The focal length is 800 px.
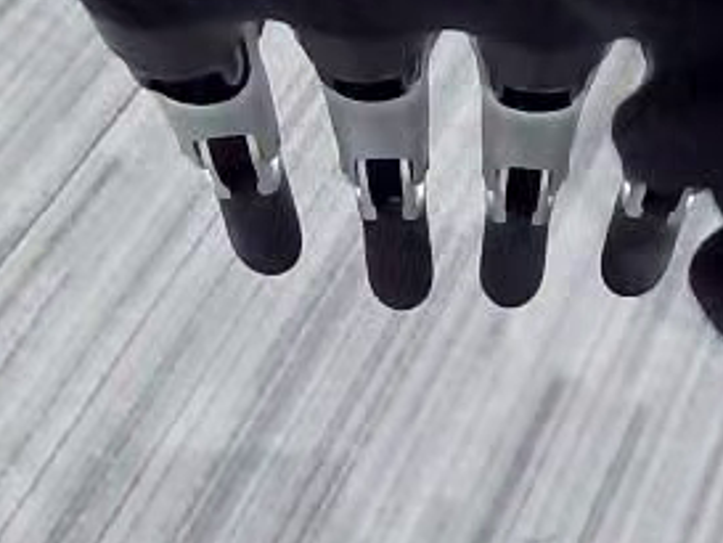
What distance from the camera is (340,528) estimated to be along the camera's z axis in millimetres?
564

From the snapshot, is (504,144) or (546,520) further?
(546,520)

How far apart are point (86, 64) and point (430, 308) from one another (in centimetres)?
37.3

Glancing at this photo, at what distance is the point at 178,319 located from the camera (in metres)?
0.663

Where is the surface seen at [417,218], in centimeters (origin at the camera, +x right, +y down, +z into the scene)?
(1.2, -1.1, 18.0)

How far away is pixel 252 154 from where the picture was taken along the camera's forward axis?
158 mm

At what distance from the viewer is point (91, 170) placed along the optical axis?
29.13 inches

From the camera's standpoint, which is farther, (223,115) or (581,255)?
(581,255)

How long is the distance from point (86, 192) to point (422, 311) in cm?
28.9

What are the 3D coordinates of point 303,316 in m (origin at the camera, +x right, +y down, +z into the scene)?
(-0.043, 0.036, 0.649)

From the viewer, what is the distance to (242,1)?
94mm

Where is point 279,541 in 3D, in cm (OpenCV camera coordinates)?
(-5.8, 18.9, 56.7)

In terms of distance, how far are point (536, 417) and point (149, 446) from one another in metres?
0.280

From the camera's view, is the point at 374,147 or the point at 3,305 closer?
the point at 374,147

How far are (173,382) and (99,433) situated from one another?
0.199 feet

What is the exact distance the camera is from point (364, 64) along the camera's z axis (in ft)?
0.439

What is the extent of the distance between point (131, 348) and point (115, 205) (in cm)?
12.8

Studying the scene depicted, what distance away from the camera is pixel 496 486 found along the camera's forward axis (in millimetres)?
560

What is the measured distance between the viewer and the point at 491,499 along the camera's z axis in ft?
1.822

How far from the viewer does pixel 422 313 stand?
635 millimetres

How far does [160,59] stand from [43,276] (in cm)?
61.1
